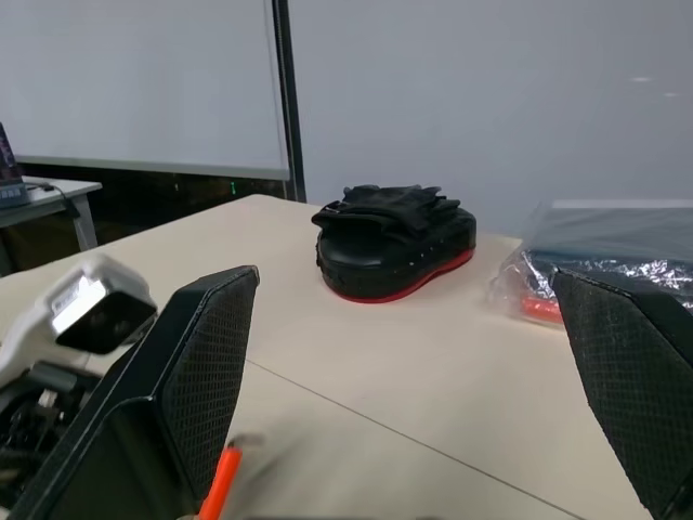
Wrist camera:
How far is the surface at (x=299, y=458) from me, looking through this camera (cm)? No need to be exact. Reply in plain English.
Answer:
Around 27 centimetres.
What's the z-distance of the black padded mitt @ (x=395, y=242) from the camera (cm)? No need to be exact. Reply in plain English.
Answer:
Roughly 45 centimetres from the viewpoint.
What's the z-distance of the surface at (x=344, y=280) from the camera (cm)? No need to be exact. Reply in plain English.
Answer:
About 44 centimetres from the camera.
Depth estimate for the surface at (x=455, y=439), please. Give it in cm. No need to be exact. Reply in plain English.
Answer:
28 centimetres.
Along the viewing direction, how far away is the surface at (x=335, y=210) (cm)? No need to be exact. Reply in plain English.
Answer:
49 centimetres or so.
